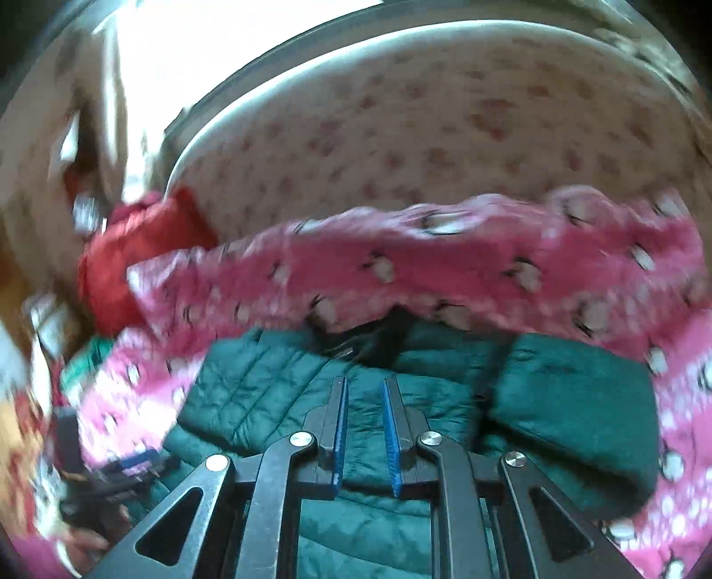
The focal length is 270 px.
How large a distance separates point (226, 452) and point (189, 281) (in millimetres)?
429

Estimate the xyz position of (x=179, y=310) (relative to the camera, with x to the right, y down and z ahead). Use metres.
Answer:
(-0.413, -0.011, 0.534)

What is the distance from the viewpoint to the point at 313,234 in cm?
38.7

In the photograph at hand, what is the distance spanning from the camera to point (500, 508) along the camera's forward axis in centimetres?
5.3

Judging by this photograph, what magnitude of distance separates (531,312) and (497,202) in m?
0.14

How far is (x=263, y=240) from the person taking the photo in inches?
17.97

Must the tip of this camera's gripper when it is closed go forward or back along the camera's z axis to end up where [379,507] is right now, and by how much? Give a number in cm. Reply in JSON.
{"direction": "forward", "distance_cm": 6.8}

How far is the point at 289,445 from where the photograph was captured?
74 mm

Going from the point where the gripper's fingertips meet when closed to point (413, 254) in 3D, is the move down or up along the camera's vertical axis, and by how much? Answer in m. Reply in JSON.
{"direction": "up", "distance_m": 0.113}

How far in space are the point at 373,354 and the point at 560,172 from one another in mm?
363

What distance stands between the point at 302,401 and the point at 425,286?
20.7 cm

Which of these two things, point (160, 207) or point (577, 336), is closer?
point (577, 336)

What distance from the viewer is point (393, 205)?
1.180 ft

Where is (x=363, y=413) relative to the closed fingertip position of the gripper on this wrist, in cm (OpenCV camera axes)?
(0.4, 6.5, 14.5)

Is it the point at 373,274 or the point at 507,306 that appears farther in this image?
the point at 373,274

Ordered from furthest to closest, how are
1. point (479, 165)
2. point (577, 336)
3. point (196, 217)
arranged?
point (196, 217) → point (479, 165) → point (577, 336)

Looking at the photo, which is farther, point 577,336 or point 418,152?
point 418,152

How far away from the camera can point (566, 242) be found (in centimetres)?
25.5

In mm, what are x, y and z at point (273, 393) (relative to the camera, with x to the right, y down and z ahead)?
(-105, 95, 315)

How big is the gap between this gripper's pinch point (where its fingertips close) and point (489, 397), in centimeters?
17.5

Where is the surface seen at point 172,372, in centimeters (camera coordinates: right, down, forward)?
(-42.0, 12.8, 50.9)

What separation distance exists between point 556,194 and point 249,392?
475 mm

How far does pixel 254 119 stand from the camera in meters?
0.41

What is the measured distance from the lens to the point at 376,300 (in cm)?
38.3

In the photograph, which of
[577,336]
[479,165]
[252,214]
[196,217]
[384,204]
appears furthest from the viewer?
[196,217]

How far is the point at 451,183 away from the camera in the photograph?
1.047 feet

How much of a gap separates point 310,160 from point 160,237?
1.385 ft
